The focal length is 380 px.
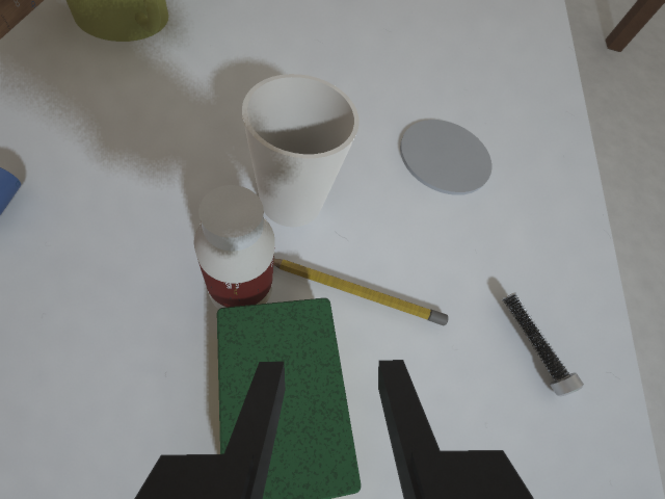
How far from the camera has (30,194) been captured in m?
0.268

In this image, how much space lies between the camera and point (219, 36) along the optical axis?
1.256 ft

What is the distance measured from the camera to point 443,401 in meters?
0.247

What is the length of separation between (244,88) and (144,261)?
0.622 ft

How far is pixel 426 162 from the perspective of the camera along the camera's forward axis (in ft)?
1.120

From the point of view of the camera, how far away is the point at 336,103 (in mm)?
245

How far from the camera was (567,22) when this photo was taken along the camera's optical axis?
1.692 feet

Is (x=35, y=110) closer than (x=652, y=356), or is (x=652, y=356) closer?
(x=35, y=110)

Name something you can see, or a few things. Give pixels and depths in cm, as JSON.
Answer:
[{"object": "sponge", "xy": [310, 396], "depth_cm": 20.0}, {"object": "cup", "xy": [298, 129], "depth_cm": 27.2}, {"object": "coaster", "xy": [446, 157], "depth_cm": 34.8}, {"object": "bolt", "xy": [547, 355], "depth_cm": 26.2}, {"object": "bottle", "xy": [235, 247], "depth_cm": 18.3}, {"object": "pencil", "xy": [362, 291], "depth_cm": 26.6}]

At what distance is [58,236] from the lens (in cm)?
25.7

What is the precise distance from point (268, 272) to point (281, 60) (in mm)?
260

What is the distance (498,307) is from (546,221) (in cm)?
10.5

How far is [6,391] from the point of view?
211mm

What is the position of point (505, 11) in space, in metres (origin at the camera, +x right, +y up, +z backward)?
(0.229, 0.314, -0.501)

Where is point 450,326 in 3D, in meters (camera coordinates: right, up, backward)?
(0.085, -0.056, -0.273)

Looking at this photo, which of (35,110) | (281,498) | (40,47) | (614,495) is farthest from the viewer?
(40,47)

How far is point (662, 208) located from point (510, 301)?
5.055 feet

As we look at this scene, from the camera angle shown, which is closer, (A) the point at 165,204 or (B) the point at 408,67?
(A) the point at 165,204
